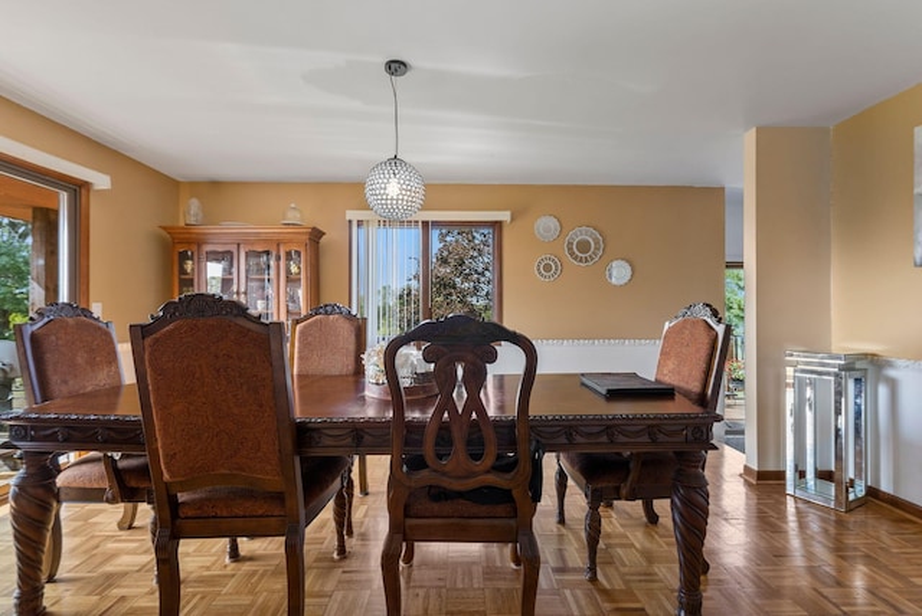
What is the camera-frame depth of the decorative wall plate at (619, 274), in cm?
428.1
